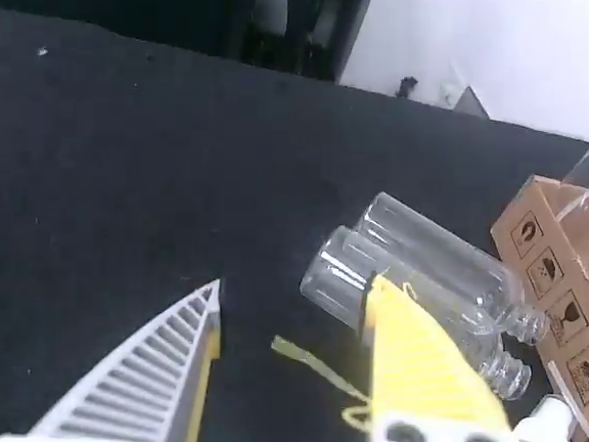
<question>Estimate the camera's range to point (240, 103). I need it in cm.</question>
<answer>37.2 cm</answer>
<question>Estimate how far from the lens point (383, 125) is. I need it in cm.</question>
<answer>40.7 cm</answer>
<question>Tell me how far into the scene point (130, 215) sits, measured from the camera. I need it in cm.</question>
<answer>26.2 cm</answer>
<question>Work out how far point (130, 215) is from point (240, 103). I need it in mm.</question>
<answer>151 mm</answer>
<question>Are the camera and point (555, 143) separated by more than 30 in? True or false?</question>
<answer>False</answer>
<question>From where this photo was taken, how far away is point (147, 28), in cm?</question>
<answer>67.6 cm</answer>
